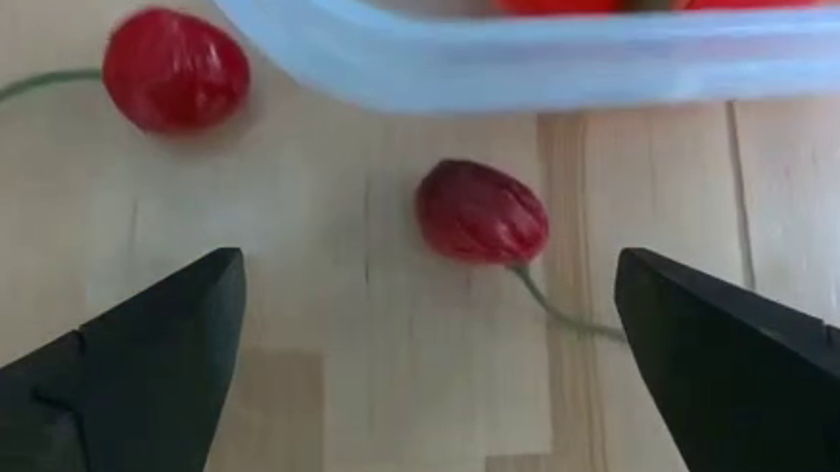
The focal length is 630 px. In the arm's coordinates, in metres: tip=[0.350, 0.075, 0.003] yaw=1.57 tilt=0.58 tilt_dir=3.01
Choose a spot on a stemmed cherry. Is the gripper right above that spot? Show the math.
Stemmed cherry: pixel (484, 212)
Spot straight below the gripper: (440, 278)
Offset right in the picture ≈ 0.005 m
Offset up in the picture ≈ 0.011 m
Picture right, in the arm's axes = (cos(yaw), sin(yaw)) = (cos(1.57), sin(1.57)) = (0.001, 1.000)
Picture up, in the arm's axes = (-sin(yaw), cos(yaw)) = (-1.000, 0.001)
Move = offset right · picture right + offset up · picture up = 0.005 · (0.001, 1.000) + 0.011 · (-1.000, 0.001) = (-0.011, 0.005) m
New position = tip + move = (0.350, 0.075) + (-0.011, 0.005) = (0.339, 0.080) m
Length of the move = √((-0.011)² + 0.005²) = 0.012 m
Lined up (within 0.02 m)? 0.012 < 0.02, so yes
